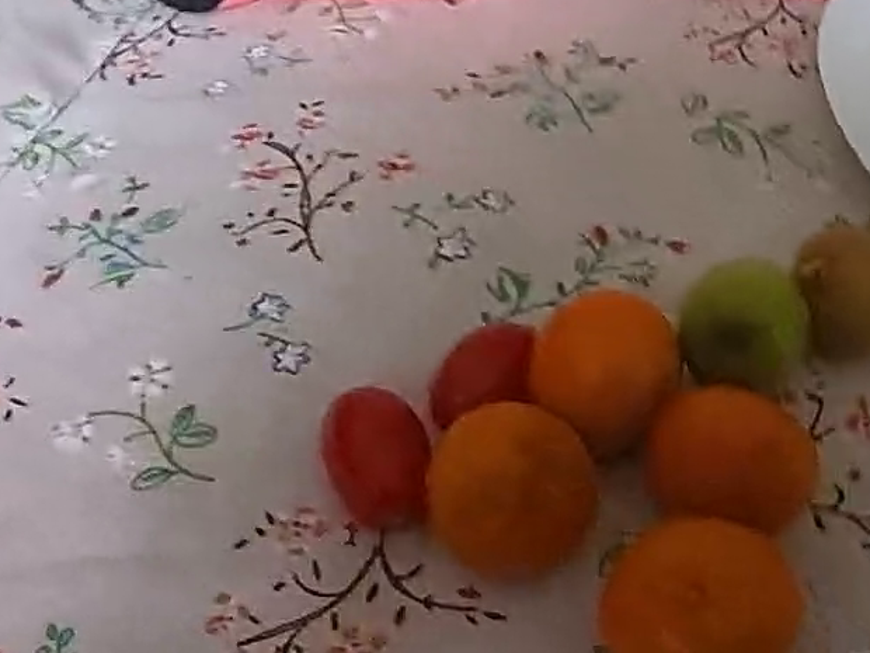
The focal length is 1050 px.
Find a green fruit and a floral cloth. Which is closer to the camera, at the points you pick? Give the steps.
Green fruit: at (745, 322), depth ≈ 20.3 cm
Floral cloth: at (66, 266), depth ≈ 24.5 cm
Compare the depths: 20.3 < 24.5
Answer: green fruit
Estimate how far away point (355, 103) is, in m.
0.282
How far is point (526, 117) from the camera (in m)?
0.279
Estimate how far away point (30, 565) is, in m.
0.197
